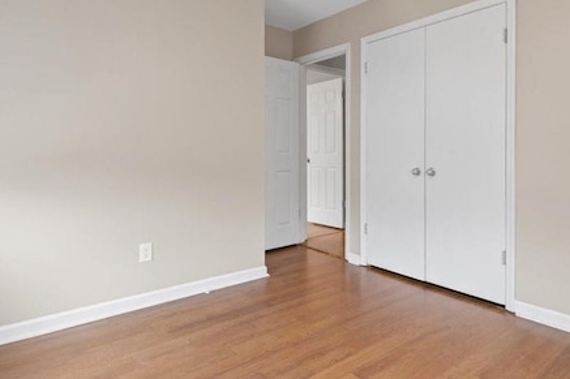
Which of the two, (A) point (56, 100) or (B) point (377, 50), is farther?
(B) point (377, 50)

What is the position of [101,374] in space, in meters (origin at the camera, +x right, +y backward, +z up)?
(-0.88, -1.94, -0.88)

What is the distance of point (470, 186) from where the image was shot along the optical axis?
2.68 meters

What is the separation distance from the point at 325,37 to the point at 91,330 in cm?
317

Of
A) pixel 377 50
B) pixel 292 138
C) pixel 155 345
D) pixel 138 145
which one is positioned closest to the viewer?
pixel 155 345

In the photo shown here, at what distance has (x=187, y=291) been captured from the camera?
2892 millimetres

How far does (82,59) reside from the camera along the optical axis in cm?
234

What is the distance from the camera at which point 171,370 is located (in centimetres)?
196

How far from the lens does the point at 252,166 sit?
3.17 meters

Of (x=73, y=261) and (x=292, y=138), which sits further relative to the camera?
(x=292, y=138)

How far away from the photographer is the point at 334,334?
7.46 ft

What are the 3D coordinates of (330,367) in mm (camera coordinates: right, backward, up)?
(231, -1934, -875)

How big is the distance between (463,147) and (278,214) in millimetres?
2073

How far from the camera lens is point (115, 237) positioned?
2575 mm

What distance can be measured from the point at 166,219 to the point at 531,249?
2.47m

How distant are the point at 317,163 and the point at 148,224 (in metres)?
3.27

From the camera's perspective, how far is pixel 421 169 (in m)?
2.97

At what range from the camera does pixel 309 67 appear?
4395 millimetres

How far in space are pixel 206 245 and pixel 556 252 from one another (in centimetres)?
238

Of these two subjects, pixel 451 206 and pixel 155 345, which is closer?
pixel 155 345

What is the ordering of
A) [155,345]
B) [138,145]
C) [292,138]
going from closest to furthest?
[155,345]
[138,145]
[292,138]

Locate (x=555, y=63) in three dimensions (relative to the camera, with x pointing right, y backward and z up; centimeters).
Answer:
(166, -218, 78)

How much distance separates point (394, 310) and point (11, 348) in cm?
226
